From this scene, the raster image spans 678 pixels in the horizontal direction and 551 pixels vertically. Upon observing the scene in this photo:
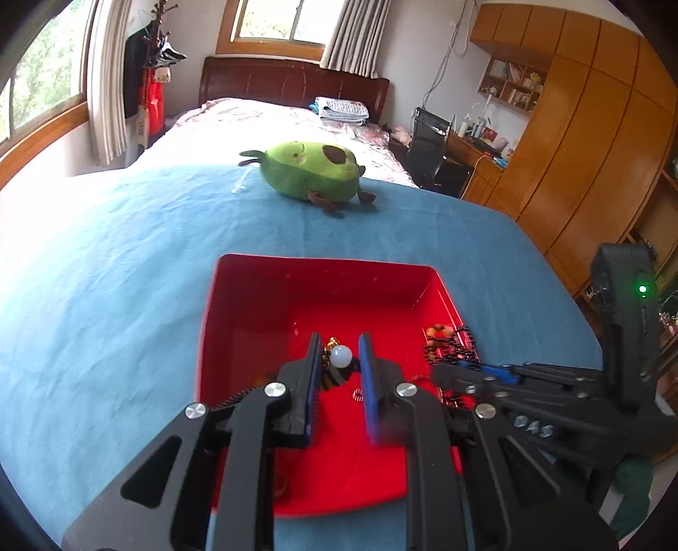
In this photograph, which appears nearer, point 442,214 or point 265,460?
point 265,460

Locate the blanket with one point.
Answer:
(106, 275)

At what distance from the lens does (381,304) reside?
338 millimetres

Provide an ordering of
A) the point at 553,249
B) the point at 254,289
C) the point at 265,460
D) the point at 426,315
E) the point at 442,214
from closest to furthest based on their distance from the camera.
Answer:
the point at 265,460 < the point at 254,289 < the point at 426,315 < the point at 442,214 < the point at 553,249

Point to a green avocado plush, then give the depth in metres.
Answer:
(309, 169), 0.404 metres

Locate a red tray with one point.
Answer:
(322,261)

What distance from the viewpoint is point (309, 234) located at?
39.5cm

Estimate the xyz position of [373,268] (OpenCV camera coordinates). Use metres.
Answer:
(0.036, -0.013, 0.293)

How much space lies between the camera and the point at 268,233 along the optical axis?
37.3cm

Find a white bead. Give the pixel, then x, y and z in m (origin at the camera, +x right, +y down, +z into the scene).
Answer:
[341,355], at (0.000, 0.034, 0.116)

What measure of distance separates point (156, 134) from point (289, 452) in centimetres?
227.9

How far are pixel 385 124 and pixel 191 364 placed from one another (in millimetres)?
2858

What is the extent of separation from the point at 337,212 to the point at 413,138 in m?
2.182

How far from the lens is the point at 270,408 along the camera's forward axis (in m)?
0.069

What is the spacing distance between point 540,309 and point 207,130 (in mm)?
1968

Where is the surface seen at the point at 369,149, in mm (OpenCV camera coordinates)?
(207, -970, 1766)

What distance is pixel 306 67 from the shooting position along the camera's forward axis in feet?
5.887

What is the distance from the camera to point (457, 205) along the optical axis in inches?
25.09

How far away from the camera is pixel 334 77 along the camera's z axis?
1.913 meters

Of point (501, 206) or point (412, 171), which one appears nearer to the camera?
point (501, 206)

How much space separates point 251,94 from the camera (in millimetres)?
1865
